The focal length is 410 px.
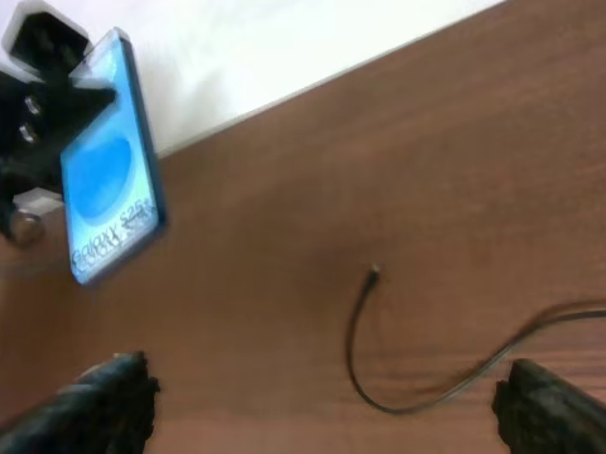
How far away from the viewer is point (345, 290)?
0.42 m

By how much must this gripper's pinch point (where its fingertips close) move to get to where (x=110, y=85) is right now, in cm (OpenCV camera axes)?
(-12.8, -12.5, 17.2)

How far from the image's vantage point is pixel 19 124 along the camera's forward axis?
278 mm

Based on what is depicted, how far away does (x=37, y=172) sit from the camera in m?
0.28

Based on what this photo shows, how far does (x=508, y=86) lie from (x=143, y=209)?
37.6 centimetres

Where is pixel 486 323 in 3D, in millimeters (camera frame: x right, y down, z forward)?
(155, 81, 334)

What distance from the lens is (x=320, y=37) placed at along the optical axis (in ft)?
1.67

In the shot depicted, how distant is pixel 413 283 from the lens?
385 mm

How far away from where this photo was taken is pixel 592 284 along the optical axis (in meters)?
0.30

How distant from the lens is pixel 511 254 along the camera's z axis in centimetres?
34.4

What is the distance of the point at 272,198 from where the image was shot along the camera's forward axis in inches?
21.31

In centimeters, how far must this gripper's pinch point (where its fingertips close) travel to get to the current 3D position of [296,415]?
34.0

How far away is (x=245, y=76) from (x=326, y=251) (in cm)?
28.0

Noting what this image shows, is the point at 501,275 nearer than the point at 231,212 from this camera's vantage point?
Yes

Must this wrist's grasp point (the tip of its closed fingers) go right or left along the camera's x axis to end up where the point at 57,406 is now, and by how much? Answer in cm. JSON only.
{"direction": "left", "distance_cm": 4.6}

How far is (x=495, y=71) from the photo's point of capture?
42.4cm

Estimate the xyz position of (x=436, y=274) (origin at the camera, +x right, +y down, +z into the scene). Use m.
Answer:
(0.125, 0.044, 0.376)

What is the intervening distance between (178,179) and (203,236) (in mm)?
146

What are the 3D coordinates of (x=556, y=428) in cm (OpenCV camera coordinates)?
(4.5, 3.6, 6.9)

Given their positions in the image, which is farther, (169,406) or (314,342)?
(169,406)

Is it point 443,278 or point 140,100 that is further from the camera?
point 443,278

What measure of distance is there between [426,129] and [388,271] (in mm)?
167

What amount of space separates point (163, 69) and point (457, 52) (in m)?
0.38

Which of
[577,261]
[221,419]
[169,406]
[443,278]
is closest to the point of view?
[577,261]

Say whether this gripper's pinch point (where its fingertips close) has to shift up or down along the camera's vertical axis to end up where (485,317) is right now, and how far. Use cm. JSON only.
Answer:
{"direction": "down", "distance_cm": 4.2}

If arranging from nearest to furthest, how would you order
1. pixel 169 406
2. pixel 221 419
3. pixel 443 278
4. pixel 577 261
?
pixel 577 261 < pixel 443 278 < pixel 221 419 < pixel 169 406
